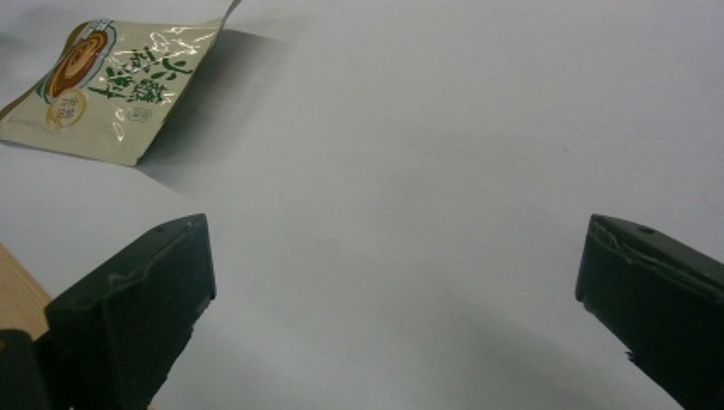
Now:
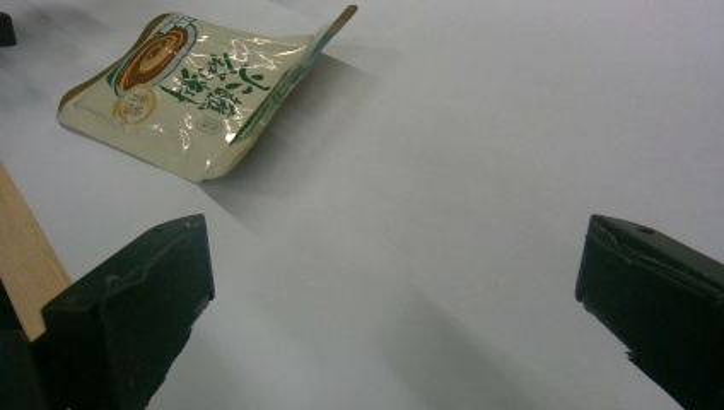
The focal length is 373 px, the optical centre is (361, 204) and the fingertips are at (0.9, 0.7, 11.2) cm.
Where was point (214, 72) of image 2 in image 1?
[138, 66]
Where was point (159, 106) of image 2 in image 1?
[90, 106]
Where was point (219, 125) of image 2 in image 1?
[149, 113]
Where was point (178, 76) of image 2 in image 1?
[103, 75]
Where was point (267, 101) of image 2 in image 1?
[190, 83]
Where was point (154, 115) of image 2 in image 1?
[86, 114]
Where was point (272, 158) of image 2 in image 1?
[199, 130]
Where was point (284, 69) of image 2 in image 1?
[203, 52]
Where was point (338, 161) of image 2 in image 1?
[261, 122]
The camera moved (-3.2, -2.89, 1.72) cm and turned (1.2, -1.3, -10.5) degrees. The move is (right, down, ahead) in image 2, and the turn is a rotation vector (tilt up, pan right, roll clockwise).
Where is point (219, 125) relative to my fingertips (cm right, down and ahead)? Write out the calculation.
In image 1: (149, 113)
Lens distortion: small
Corrected for the turn = (149, 113) rotated by (-1.2, 1.3, 10.5) degrees = (180, 87)
Parallax in x = 180 - 219 = -39 px
Pixels from centre = 180 - 361 = -181 px
Depth = (focal length * move right - pixels from centre * move ahead) / parallax = (373 * (-3.2) - (-181) * 1.72) / (-39) = (-1193.6 - (-311.32)) / (-39) = -882.28 / (-39) = 22.6 cm
Right of the camera = (x - centre x) * depth / focal length = (219 - 361) * 22.6 / 373 = -8.6 cm
Down from the camera = (y - centre y) * depth / focal length = (125 - 204) * 22.6 / 373 = -4.8 cm
From the fingertips = (right, down, depth) - fingertips = (-8.6, -4.8, 22.6) - (0.9, 0.7, 11.2) = (-9.5, -5.5, 11.4) cm
If I closed now, would that point be between the fingertips? no
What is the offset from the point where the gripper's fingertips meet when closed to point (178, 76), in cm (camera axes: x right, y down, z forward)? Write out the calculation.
In image 1: (103, 75)
Lens distortion: small
Corrected for the turn = (103, 75) rotated by (-1.2, 1.3, 10.5) degrees = (144, 42)
Parallax in x = 144 - 178 = -34 px
Pixels from centre = 144 - 361 = -217 px
Depth = (focal length * move right - pixels from centre * move ahead) / parallax = (373 * (-3.2) - (-217) * 1.72) / (-34) = (-1193.6 - (-373.24)) / (-34) = -820.36 / (-34) = 24.1 cm
Right of the camera: about -11.9 cm
Down from the camera: about -8.4 cm
From the fingertips = (right, down, depth) - fingertips = (-11.9, -8.4, 24.1) - (0.9, 0.7, 11.2) = (-12.8, -9.1, 12.9) cm
If I closed now, would that point be between the fingertips? no
